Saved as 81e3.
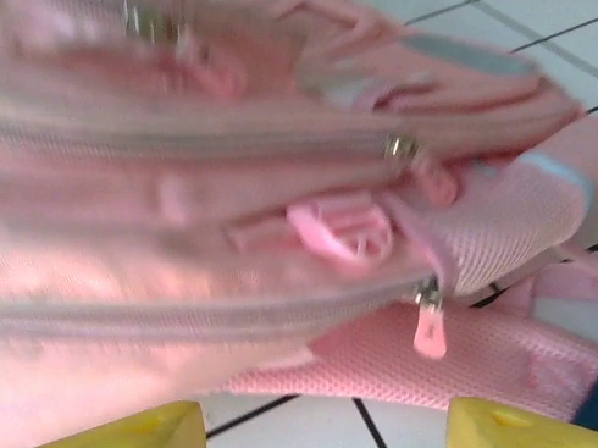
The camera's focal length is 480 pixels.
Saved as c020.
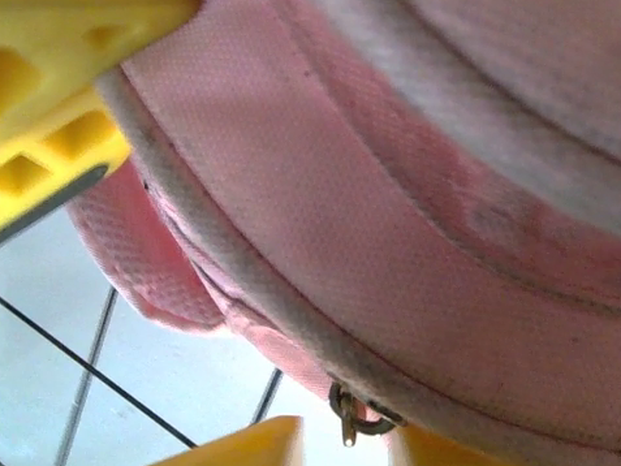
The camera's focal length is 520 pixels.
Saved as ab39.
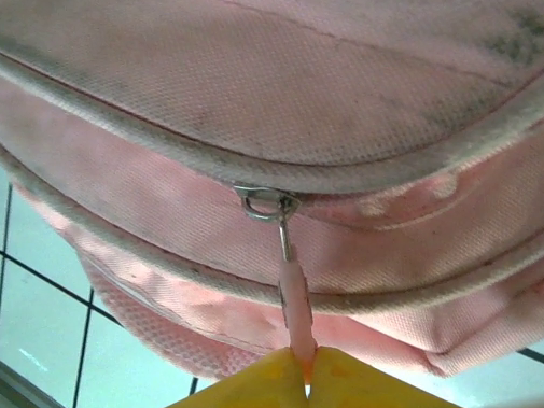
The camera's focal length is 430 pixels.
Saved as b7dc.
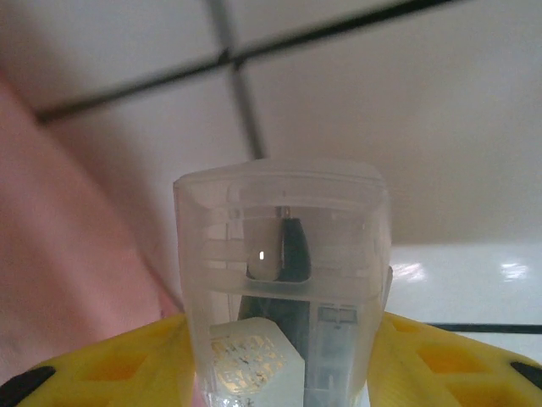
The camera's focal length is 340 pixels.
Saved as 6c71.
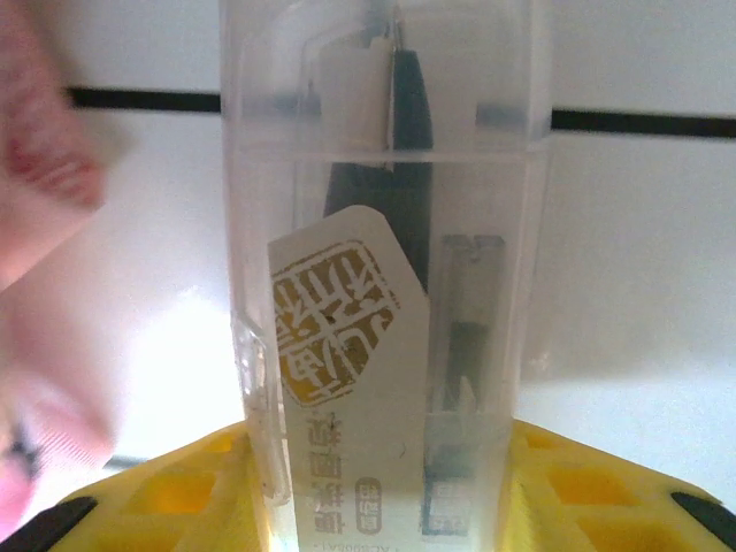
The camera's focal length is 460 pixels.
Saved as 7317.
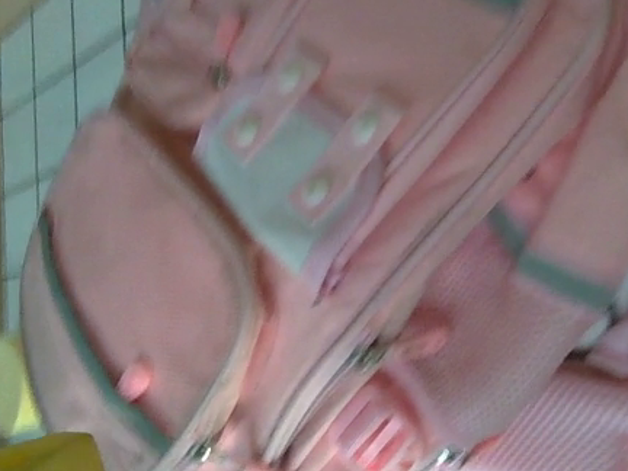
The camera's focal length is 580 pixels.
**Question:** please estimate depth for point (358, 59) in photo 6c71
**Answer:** Close to 62mm.

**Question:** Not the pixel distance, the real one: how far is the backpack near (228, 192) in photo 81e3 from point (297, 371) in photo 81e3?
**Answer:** Around 90mm.

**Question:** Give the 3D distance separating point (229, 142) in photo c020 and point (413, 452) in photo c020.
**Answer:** Around 52mm, point to point.

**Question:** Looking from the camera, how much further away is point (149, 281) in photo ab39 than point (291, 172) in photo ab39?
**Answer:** 54mm more distance.

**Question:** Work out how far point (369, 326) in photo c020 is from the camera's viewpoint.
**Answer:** Roughly 73mm.

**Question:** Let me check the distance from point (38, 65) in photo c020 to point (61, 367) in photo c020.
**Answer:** They're about 266mm apart.

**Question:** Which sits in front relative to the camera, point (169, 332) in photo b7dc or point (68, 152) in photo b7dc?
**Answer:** I'd say point (169, 332) in photo b7dc.

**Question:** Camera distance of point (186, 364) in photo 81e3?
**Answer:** It's roughly 159mm from the lens.

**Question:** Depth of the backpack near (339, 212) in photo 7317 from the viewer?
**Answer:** Depth: 232mm.

